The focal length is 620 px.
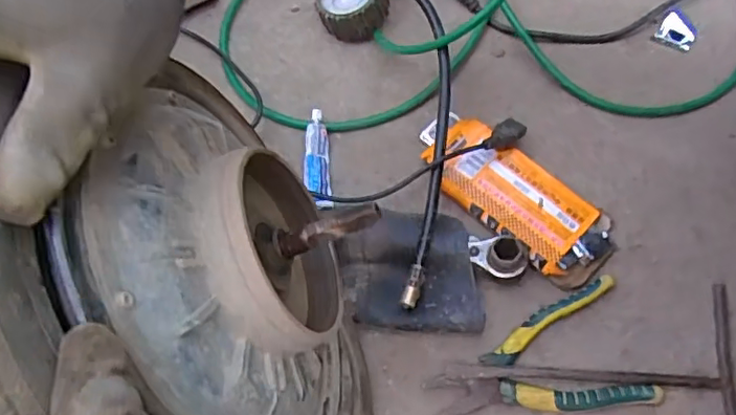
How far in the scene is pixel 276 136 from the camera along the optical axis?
24.72 inches

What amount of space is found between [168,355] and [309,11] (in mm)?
487

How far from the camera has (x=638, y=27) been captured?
2.164ft

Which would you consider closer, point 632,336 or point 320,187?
point 632,336

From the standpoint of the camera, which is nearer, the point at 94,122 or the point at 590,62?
the point at 94,122

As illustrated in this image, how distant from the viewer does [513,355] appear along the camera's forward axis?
19.98 inches

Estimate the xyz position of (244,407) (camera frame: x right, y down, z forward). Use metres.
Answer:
(-0.062, 0.101, 0.313)

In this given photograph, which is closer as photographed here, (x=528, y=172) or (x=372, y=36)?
(x=528, y=172)

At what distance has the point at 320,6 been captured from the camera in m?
0.656

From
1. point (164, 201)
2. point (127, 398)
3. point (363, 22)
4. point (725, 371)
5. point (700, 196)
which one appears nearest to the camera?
point (127, 398)

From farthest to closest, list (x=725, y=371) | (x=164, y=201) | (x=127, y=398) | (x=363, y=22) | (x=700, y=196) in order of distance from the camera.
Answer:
(x=363, y=22), (x=700, y=196), (x=725, y=371), (x=164, y=201), (x=127, y=398)

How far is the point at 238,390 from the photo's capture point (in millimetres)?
307

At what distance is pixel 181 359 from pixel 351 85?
420 mm

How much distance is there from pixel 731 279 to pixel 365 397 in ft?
1.146

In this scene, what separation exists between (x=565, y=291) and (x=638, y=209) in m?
0.111

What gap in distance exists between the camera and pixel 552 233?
54.6 cm

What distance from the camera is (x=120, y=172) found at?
30.2 cm

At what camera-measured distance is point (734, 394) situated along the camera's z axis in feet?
1.631

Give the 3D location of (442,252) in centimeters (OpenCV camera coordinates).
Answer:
(6.5, 3.9, 53.5)

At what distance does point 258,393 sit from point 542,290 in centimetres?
30.9

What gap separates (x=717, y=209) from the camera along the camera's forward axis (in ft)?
1.886

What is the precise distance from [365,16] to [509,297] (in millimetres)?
313

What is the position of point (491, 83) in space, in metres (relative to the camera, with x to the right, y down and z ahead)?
(0.127, -0.126, 0.638)
